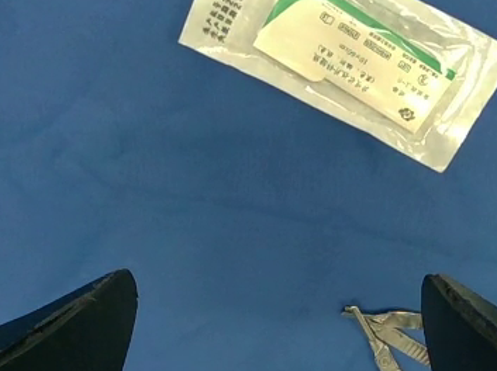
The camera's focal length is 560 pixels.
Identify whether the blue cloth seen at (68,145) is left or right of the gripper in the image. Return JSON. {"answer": "left"}
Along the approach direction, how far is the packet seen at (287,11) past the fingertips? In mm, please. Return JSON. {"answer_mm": 128}
